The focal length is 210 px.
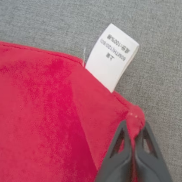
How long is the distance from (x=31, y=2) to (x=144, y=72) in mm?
110

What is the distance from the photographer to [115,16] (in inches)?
6.88

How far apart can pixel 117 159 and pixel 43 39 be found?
0.129m

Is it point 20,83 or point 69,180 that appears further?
point 20,83

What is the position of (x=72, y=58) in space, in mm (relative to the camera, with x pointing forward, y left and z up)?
(166, 13, 24)

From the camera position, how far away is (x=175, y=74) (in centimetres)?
15.1

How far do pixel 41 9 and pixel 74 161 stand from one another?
0.124 metres

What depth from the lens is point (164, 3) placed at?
17.3cm

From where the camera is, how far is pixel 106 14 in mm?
177

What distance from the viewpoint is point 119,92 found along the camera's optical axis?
0.153 metres

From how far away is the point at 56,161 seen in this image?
0.145 meters

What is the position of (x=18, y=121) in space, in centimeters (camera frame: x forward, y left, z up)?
(15.7, 4.8, -2.1)

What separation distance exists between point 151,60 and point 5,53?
0.352 feet

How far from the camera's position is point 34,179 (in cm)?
14.4

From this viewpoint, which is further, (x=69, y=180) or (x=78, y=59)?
(x=78, y=59)

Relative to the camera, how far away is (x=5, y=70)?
0.556ft

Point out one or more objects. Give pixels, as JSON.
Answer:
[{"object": "white care label", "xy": [112, 56]}]
